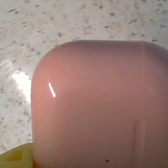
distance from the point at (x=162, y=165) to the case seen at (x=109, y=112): 2 cm
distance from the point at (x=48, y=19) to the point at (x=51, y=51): 11 cm
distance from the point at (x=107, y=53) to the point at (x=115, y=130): 2 cm
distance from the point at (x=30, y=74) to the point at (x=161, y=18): 9 cm
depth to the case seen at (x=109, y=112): 7 cm
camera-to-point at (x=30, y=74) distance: 19 cm
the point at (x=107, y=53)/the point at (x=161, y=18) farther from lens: The point at (x=161, y=18)
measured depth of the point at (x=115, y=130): 7 cm
